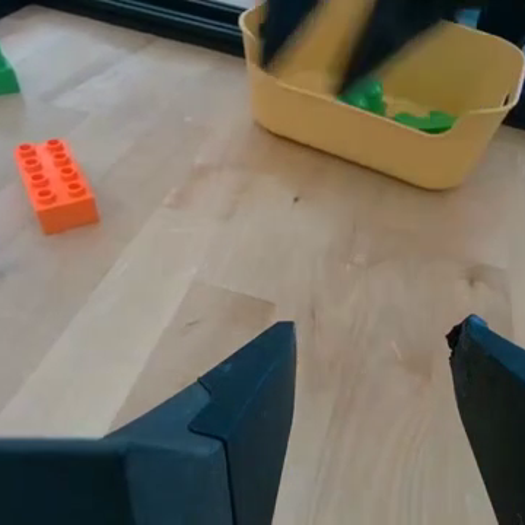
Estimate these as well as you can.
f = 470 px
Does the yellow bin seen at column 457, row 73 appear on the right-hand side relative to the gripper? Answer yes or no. Yes.
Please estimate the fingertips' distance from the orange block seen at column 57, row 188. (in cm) 25.1cm.
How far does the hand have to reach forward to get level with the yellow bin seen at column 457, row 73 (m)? 0.327m.
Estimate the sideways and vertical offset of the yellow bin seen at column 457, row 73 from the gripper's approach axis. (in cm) 9.5cm to the right / 7.3cm up.
